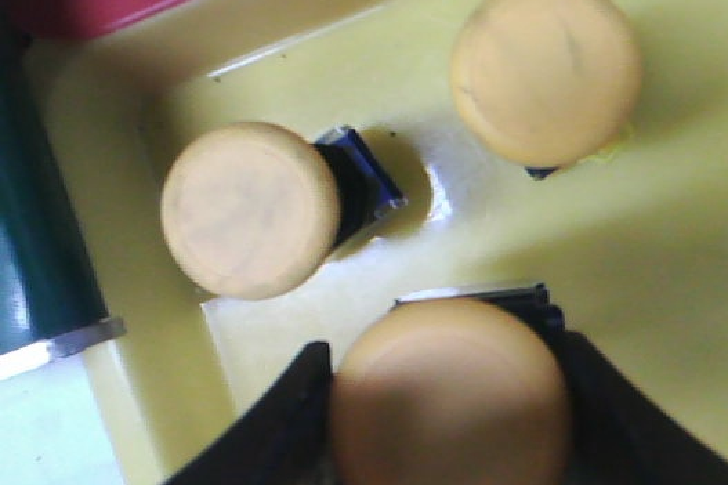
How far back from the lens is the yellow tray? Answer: 8.1 inches
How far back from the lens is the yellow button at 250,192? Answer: 5.6 inches
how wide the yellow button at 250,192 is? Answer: 1.5 inches
